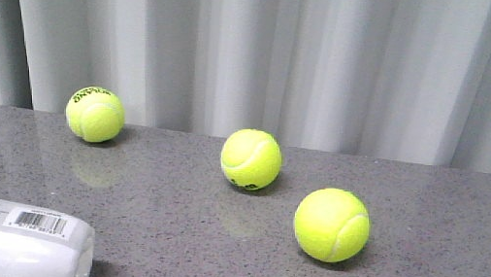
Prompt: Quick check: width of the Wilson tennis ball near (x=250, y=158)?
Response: Just about 6.6 centimetres.

